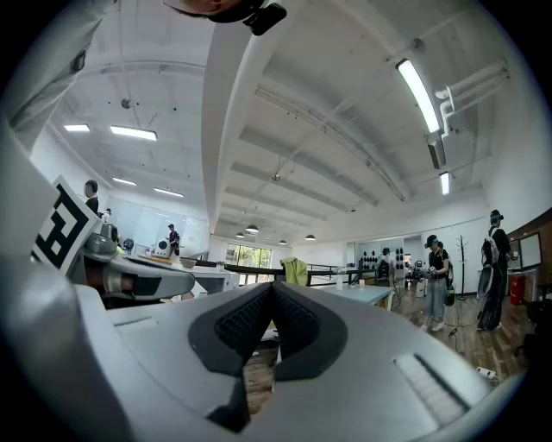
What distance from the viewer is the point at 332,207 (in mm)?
5570

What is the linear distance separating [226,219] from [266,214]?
208.5 cm

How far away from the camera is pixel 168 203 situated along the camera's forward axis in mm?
4788

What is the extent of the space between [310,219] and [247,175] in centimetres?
419.4

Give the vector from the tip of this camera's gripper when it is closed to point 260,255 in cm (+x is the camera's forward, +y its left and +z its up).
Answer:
(626.9, 63.3, -170.9)

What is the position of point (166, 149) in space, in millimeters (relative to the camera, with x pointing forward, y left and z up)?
(3040, 3244, 2126)

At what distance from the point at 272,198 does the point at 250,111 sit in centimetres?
368.6

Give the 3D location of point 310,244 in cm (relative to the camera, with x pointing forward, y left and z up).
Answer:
(672.5, -192.0, -132.4)

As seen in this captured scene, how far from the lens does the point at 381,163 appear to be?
240.3 cm

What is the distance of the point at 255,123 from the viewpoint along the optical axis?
2.28 meters

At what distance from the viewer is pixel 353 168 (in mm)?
3109

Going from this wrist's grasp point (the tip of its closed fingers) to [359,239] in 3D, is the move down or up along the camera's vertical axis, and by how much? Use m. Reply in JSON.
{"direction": "down", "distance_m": 0.789}

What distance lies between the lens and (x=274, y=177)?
9.114 ft

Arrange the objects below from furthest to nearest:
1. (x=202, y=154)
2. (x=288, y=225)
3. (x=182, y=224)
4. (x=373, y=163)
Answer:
(x=288, y=225)
(x=182, y=224)
(x=373, y=163)
(x=202, y=154)

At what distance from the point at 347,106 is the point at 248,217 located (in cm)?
587.5

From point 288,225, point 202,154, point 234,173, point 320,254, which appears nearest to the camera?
point 202,154

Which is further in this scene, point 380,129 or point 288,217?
point 288,217

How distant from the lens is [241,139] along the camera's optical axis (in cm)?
251.2

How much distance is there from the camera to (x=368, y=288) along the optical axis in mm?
1669

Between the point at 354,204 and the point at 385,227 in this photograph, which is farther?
the point at 354,204

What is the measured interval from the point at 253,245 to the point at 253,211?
5.467 ft

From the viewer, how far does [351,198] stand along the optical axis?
4694 mm

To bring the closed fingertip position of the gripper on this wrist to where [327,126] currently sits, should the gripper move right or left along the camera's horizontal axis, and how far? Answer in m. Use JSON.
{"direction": "right", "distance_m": 0.903}

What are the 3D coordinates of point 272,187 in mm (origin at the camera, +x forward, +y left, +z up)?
(4738, 29, 1177)

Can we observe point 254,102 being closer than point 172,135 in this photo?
Yes

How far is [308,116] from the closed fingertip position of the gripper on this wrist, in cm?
245.0

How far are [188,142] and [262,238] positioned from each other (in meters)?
5.15
